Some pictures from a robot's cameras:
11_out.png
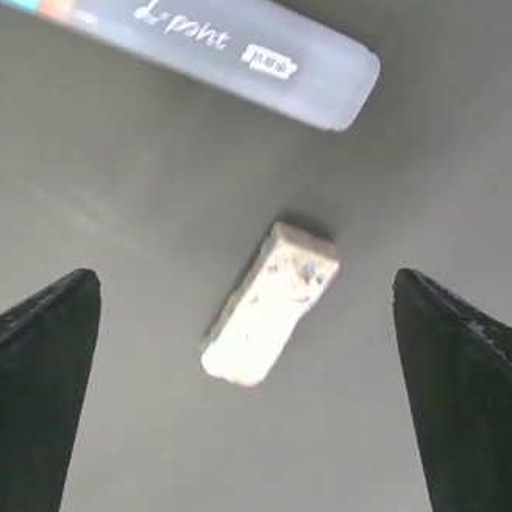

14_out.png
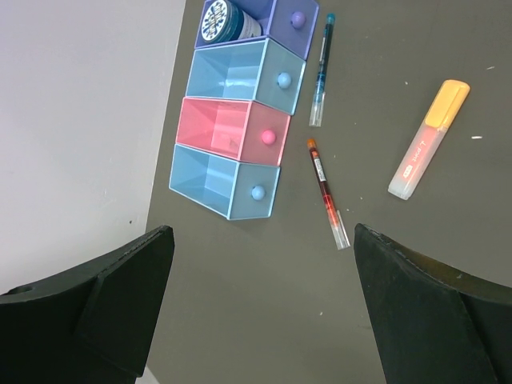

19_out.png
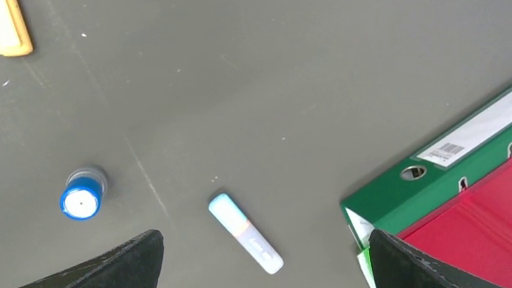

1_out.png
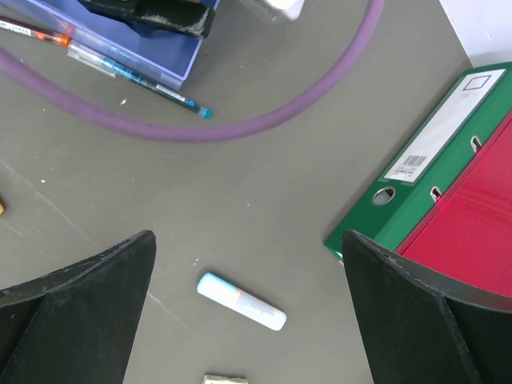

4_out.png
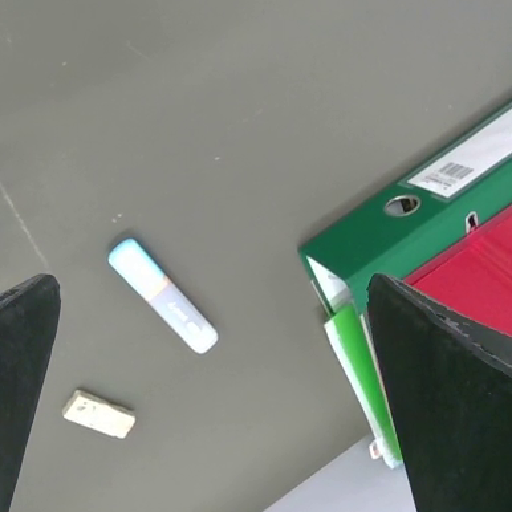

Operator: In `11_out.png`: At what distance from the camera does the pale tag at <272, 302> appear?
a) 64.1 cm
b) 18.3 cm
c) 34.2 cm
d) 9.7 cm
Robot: b
